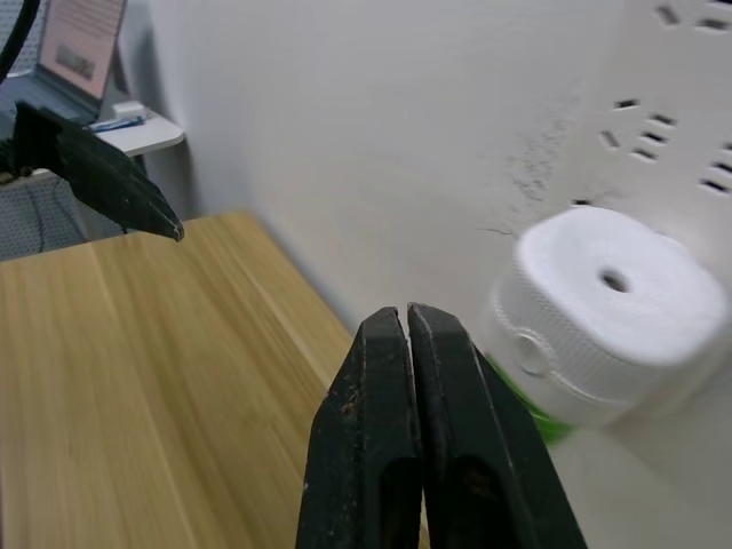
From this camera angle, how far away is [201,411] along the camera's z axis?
366 mm

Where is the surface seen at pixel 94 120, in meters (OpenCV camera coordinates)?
(-0.501, -0.281, 0.815)

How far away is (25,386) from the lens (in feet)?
1.216

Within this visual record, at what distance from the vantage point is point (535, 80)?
0.205m

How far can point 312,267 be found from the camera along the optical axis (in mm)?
490

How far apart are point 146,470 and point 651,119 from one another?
0.366 meters

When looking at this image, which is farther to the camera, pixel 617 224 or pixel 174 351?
pixel 174 351

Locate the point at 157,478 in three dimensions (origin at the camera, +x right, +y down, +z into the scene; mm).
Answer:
(-150, 148, 319)

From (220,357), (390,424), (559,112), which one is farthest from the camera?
(220,357)

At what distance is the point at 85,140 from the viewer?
0.160 meters

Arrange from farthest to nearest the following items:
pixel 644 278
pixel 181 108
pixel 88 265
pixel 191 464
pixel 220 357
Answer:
pixel 181 108 > pixel 88 265 > pixel 220 357 > pixel 191 464 > pixel 644 278

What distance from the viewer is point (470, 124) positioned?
0.806ft

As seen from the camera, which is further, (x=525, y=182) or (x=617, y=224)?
(x=525, y=182)

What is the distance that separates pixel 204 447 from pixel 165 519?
2.16 inches

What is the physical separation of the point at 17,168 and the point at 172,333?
28.4cm

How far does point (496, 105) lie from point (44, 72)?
0.964m

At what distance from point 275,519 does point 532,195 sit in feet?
0.879

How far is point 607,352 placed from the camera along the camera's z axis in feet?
0.374

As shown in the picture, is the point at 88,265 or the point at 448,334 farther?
the point at 88,265

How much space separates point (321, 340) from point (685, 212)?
0.340m

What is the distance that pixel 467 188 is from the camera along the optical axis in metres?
0.261

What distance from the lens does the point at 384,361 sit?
7.2cm

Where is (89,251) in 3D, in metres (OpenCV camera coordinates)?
(-0.320, -0.025, 0.514)
